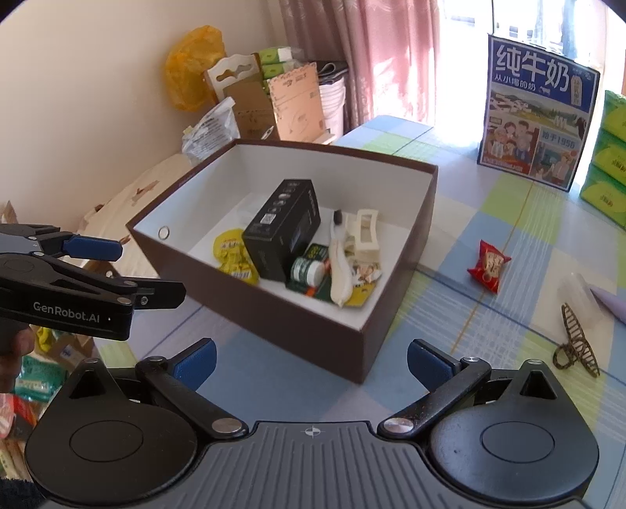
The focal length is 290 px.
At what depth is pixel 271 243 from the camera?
0.331 metres

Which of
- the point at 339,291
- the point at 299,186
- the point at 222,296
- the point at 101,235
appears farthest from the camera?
the point at 101,235

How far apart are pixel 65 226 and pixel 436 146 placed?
1.753 metres

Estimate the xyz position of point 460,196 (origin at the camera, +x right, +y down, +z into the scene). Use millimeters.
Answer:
(256, -128, 453)

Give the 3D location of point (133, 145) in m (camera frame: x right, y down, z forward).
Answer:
(-1.004, -0.696, 1.298)

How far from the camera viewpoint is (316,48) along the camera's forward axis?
1.485 metres

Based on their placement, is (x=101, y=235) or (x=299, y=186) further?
(x=101, y=235)

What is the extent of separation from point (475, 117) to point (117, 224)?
6.311 feet

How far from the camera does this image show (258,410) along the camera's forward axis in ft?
0.908

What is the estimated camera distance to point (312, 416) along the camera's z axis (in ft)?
0.878

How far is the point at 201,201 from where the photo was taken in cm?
44.5

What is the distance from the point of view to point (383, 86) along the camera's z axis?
54.37 inches

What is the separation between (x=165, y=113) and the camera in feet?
4.413

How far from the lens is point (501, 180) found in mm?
470

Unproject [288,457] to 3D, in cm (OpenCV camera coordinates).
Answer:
(-0.5, 3.6, 4.8)

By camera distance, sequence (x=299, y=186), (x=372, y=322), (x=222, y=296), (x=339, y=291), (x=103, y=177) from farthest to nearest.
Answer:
1. (x=103, y=177)
2. (x=299, y=186)
3. (x=339, y=291)
4. (x=222, y=296)
5. (x=372, y=322)

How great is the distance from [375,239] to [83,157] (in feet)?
5.207

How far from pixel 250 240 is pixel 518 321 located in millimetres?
345

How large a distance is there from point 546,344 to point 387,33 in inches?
63.19

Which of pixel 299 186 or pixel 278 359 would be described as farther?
pixel 299 186

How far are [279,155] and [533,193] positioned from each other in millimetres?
480

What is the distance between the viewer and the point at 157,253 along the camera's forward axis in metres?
0.327

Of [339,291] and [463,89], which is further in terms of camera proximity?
[463,89]
